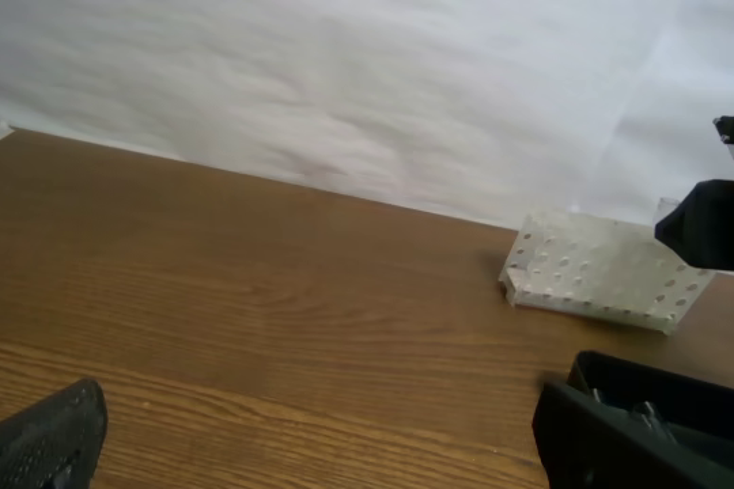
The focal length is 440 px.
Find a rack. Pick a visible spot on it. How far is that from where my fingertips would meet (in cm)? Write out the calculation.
Where the fingertips would meet: pixel (317, 408), depth: about 9.6 cm
Rack: pixel (605, 268), depth: about 43.9 cm
Ahead = object depth - fingertip depth = 43.9 - 9.6 = 34.3 cm
Right of the fingertips: about 29.0 cm
Down from the fingertips: about -1.3 cm
Distance = sqrt(ahead^2 + right^2 + down^2) = sqrt(34.3^2 + 29.0^2 + (-1.3)^2) = 44.9 cm
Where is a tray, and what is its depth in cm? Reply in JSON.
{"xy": [673, 401], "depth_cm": 33.7}
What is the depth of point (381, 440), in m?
0.294
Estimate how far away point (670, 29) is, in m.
0.497
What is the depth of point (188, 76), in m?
0.587
